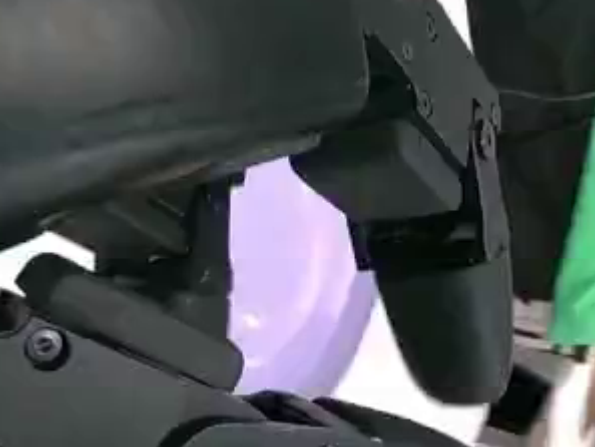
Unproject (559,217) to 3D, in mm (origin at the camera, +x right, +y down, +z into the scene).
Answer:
(307, -8, 908)

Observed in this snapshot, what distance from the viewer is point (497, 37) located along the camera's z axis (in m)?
0.832

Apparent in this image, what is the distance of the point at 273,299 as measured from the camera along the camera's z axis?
42.1 cm

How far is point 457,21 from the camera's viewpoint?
2.045 ft

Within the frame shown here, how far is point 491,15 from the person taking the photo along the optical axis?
82.2 centimetres

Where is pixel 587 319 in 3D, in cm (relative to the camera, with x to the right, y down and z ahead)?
(36.5, 12.0, 95.9)

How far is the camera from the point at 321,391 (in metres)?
0.431

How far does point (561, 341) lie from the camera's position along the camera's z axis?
3.220 feet

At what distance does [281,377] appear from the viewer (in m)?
0.425

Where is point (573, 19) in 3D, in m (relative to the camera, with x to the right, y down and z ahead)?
(0.276, -0.204, 0.792)

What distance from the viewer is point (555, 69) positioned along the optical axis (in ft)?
2.707

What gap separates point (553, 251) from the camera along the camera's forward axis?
0.935m
